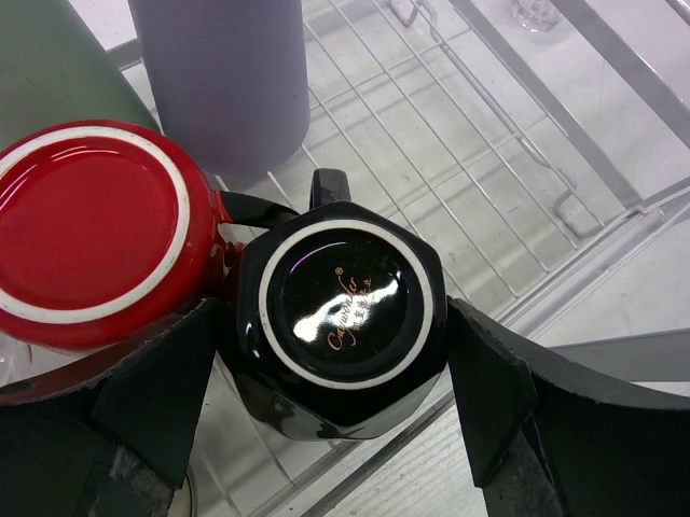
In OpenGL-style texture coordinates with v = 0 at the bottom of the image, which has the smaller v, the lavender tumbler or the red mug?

the red mug

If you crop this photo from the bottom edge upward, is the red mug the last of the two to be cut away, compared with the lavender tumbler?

no

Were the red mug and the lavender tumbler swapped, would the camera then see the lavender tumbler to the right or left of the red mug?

left

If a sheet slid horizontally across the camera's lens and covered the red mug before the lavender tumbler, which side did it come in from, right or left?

left

